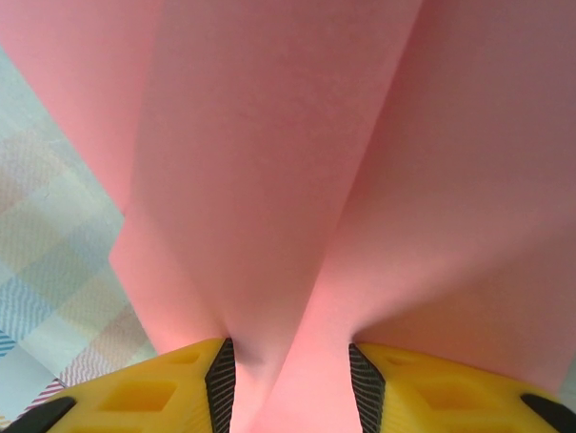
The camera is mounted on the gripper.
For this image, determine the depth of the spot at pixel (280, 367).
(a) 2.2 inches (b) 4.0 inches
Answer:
(b)
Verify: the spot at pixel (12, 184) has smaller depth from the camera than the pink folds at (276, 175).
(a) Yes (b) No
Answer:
(b)
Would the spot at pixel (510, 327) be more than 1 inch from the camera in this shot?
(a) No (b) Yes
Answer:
(b)
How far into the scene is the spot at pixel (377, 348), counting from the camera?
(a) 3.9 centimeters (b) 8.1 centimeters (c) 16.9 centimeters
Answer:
(b)
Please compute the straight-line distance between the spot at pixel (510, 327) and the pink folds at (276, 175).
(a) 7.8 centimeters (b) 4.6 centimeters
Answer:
(b)
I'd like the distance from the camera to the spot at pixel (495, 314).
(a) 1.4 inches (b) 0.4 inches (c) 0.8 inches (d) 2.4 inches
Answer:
(d)
